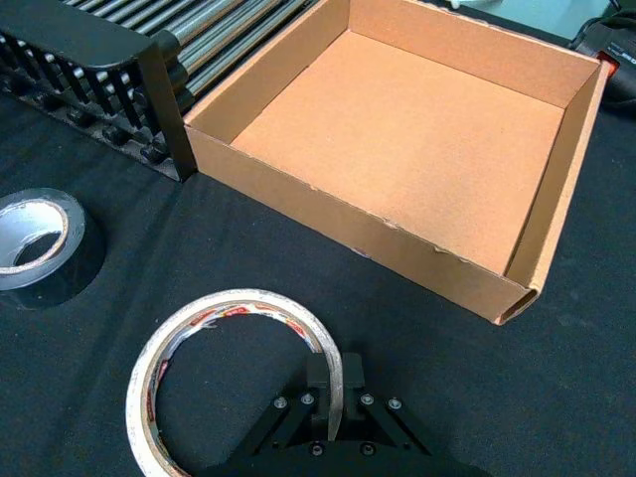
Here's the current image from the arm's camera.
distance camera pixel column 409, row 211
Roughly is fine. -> I'd say 24 cm.
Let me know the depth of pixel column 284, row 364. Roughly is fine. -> About 19 cm.
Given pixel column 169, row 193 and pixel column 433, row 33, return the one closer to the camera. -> Pixel column 169, row 193, it seems.
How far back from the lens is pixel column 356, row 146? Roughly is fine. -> The depth is 26 cm.
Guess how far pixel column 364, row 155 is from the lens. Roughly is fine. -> 26 cm or so.
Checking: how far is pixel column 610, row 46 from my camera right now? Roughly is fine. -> 27 cm or so.
